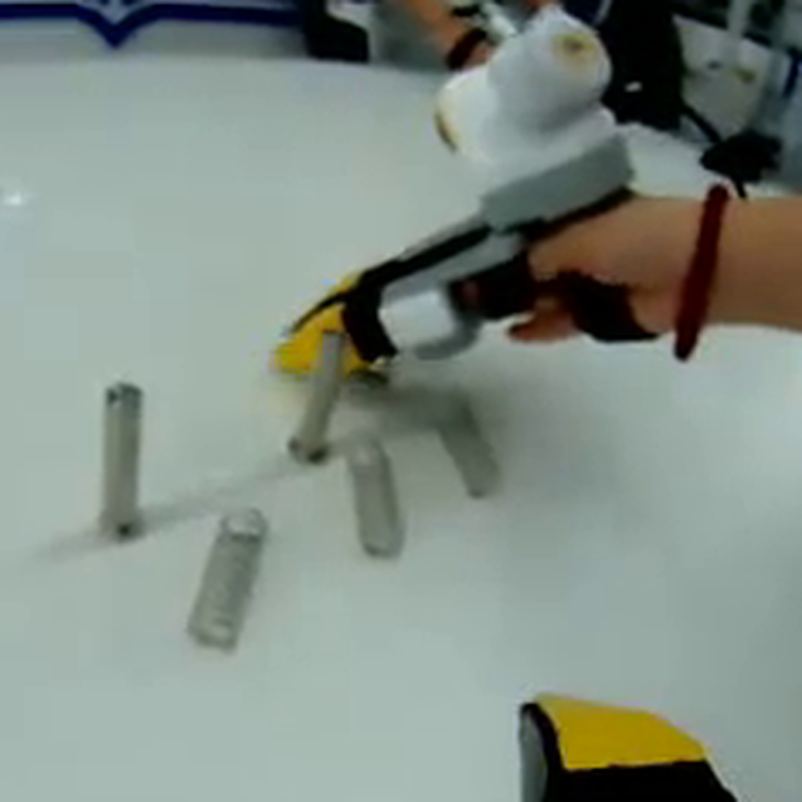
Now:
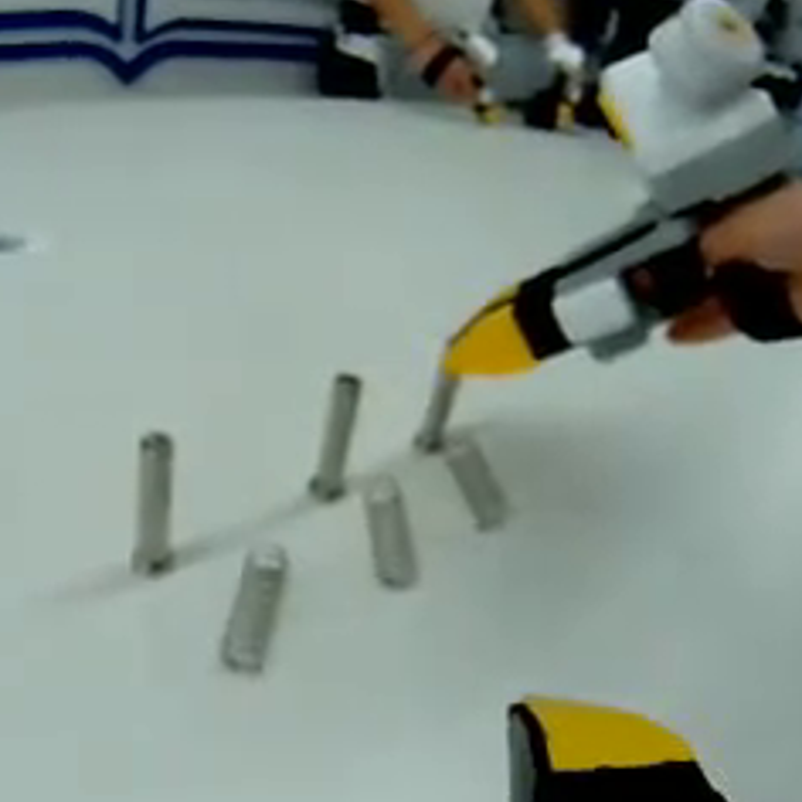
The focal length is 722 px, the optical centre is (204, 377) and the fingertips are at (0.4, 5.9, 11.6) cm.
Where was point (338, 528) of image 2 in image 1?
[320, 492]
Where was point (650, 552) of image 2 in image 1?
[645, 529]
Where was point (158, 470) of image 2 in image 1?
[125, 425]
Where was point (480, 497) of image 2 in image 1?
[471, 464]
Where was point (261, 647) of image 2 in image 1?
[234, 619]
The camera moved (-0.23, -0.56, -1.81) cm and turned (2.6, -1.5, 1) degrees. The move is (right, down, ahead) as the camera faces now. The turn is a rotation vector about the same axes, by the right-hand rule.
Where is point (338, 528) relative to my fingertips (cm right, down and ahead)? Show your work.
In image 1: (320, 492)
Lens distortion: small
With the camera's turn undone = (320, 492) rotated by (-2.6, 1.5, -1) degrees = (343, 524)
Parallax in x = 343 - 338 = 5 px, too small to triangulate
Estimated depth ≈ 29.6 cm
Right of the camera ≈ 5.6 cm
Down from the camera ≈ 6.4 cm
From the fingertips = (right, down, depth) - fingertips = (5.6, 6.4, 29.6) - (0.4, 5.9, 11.6) = (5.2, 0.5, 18.0) cm
Between the fingers? no
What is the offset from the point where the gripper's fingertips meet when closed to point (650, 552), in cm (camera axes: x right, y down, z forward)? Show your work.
In image 1: (645, 529)
Lens distortion: too large to triangulate
Estimated depth ≈ 28.5 cm
Right of the camera ≈ 20.9 cm
Down from the camera ≈ 8.2 cm
From the fingertips = (right, down, depth) - fingertips = (20.9, 8.2, 28.5) - (0.4, 5.9, 11.6) = (20.5, 2.3, 16.9) cm
Between the fingers? no
